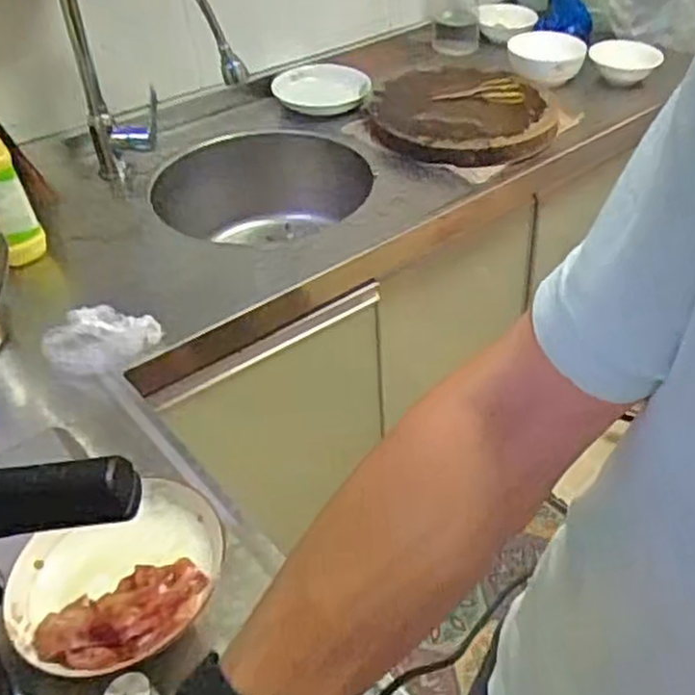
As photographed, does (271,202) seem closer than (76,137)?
No

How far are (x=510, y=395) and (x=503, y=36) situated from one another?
1435mm

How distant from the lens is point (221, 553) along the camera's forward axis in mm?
715

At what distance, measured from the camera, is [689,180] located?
0.863ft

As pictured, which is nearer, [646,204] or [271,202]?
[646,204]

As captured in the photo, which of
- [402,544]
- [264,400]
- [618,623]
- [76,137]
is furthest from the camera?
[76,137]

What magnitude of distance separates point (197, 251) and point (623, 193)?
0.88 meters

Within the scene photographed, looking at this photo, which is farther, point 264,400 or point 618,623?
point 264,400

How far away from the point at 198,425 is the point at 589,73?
39.76 inches

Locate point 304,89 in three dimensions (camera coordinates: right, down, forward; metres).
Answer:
(-0.075, -0.485, 1.382)

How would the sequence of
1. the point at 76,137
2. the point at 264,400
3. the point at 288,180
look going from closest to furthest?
the point at 264,400 → the point at 76,137 → the point at 288,180

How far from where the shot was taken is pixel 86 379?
915mm

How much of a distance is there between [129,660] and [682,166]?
0.57 meters

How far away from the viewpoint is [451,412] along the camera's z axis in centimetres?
33.4

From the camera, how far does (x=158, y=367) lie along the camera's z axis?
961mm

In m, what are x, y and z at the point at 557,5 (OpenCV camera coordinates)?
(0.452, -0.735, 1.497)

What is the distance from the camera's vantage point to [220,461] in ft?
3.50

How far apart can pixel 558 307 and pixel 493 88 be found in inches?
46.30

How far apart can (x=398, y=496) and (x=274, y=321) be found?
72.2 cm

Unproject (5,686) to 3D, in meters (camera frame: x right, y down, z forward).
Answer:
(-0.276, 0.279, 0.658)

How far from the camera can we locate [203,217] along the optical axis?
4.546 ft

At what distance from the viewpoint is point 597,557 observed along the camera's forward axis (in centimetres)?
41.6

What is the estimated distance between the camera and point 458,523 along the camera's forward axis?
333 mm
